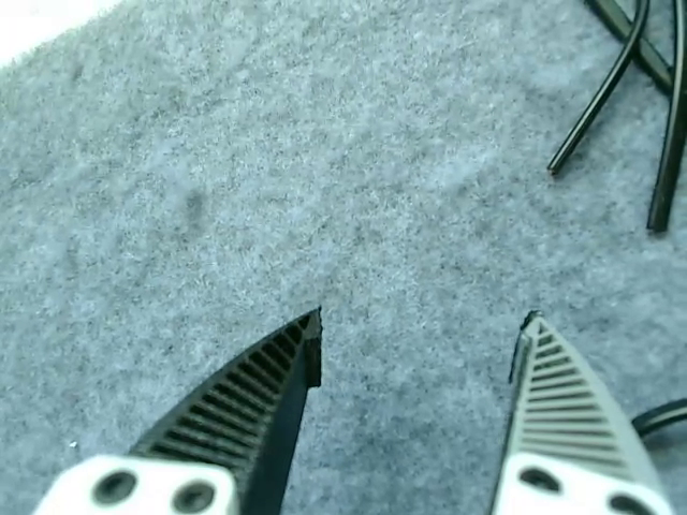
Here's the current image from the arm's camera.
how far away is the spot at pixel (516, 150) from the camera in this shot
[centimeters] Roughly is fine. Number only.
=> 14
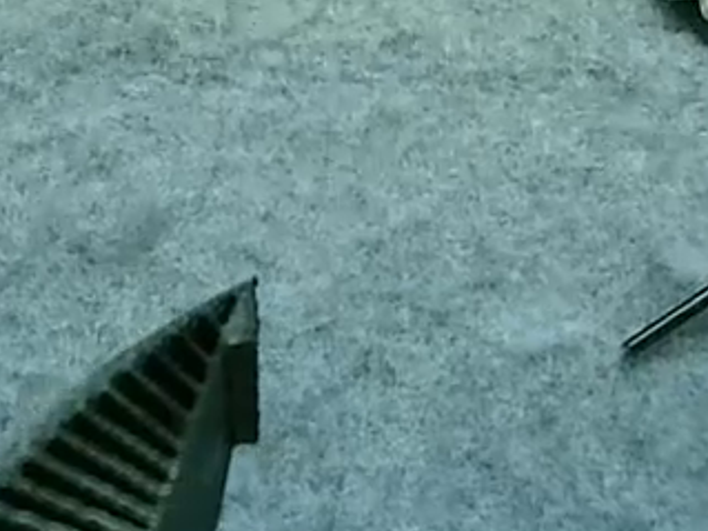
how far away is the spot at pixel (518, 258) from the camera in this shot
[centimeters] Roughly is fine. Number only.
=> 22
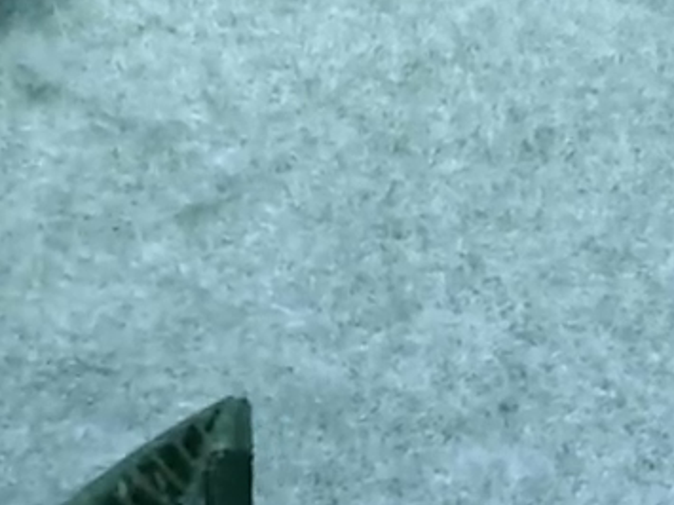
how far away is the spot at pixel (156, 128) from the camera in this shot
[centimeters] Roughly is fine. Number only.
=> 16
